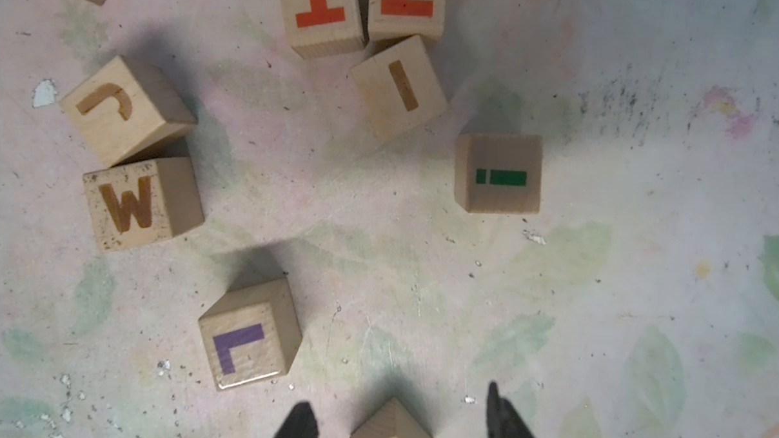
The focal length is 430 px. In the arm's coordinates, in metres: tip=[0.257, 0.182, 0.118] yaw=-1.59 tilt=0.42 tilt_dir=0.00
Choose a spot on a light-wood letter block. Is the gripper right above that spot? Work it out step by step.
Light-wood letter block: pixel (250, 326)
Going straight down, the gripper lands at: (393, 271)
Error right in the picture ≈ -0.057 m
Error up in the picture ≈ -0.013 m
Picture right, in the arm's axes = (cos(yaw), sin(yaw)) = (cos(-1.59), sin(-1.59)) = (-0.019, -1.000)
Picture up, in the arm's axes = (-sin(yaw), cos(yaw)) = (1.000, -0.019)
Move = error right · picture right + error up · picture up = -0.057 · (-0.019, -1.000) + (-0.013) · (1.000, -0.019) = (-0.012, 0.057) m
Target = tip + move = (0.257, 0.182) + (-0.012, 0.057) = (0.245, 0.239) m
Distance to move = √((-0.012)² + 0.057²) = 0.058 m
Lined up (within 0.02 m)? 0.058 ≥ 0.02, so no
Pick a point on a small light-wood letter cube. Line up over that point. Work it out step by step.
Small light-wood letter cube: pixel (142, 197)
Going straight down, the gripper lands at: (393, 271)
Error right in the picture ≈ -0.098 m
Error up in the picture ≈ 0.035 m
Picture right, in the arm's axes = (cos(yaw), sin(yaw)) = (cos(-1.59), sin(-1.59)) = (-0.019, -1.000)
Picture up, in the arm's axes = (-sin(yaw), cos(yaw)) = (1.000, -0.019)
Move = error right · picture right + error up · picture up = -0.098 · (-0.019, -1.000) + 0.035 · (1.000, -0.019) = (0.037, 0.097) m
Target = tip + move = (0.257, 0.182) + (0.037, 0.097) = (0.294, 0.279) m
Distance to move = √(0.037² + 0.097²) = 0.104 m
Lined up to begin with (within 0.02 m)? 0.104 ≥ 0.02, so no
